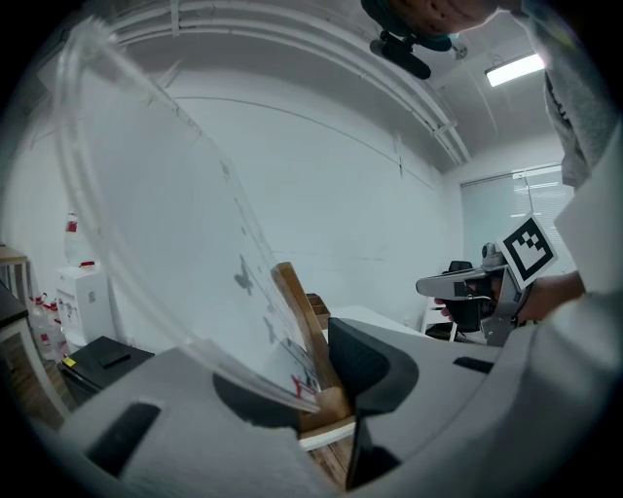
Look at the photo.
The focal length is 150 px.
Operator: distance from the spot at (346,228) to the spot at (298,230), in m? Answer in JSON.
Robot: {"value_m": 0.381}
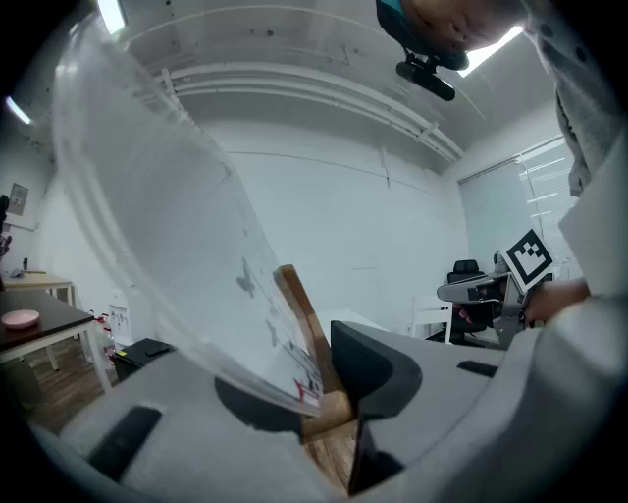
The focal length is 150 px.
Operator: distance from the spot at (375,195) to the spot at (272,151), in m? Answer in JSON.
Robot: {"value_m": 1.193}
